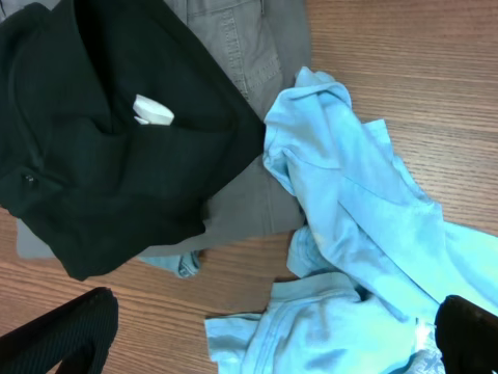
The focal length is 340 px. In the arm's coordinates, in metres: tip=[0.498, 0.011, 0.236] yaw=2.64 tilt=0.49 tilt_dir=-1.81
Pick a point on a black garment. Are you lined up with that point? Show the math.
Black garment: at (106, 181)
Going straight down, the gripper lands at: (309, 230)
Offset right in the picture: about -0.151 m
Offset up in the picture: about 0.039 m
Picture right, in the arm's axes = (cos(yaw), sin(yaw)) = (cos(2.64), sin(2.64)) = (-0.877, 0.481)
Picture up, in the arm's axes = (-sin(yaw), cos(yaw)) = (-0.481, -0.877)
Move = offset right * picture right + offset up * picture up = -0.151 * (-0.877, 0.481) + 0.039 * (-0.481, -0.877) = (0.114, -0.107) m
New position = tip + move = (0.498, 0.011) + (0.114, -0.107) = (0.612, -0.096) m
Distance to move = sqrt(0.114^2 + (-0.107)^2) = 0.156 m
Lined up (within 0.02 m)? 0.156 >= 0.02, so no
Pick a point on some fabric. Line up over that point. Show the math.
Fabric: at (378, 237)
Going straight down, the gripper lands at: (309, 230)
Offset right in the picture: about 0.062 m
Offset up in the picture: about -0.006 m
Picture right, in the arm's axes = (cos(yaw), sin(yaw)) = (cos(2.64), sin(2.64)) = (-0.877, 0.481)
Picture up, in the arm's axes = (-sin(yaw), cos(yaw)) = (-0.481, -0.877)
Move = offset right * picture right + offset up * picture up = 0.062 * (-0.877, 0.481) + (-0.006) * (-0.481, -0.877) = (-0.051, 0.035) m
New position = tip + move = (0.498, 0.011) + (-0.051, 0.035) = (0.447, 0.046) m
Distance to move = sqrt((-0.051)^2 + 0.035^2) = 0.062 m
Already lined up (within 0.02 m)? 0.062 >= 0.02, so no
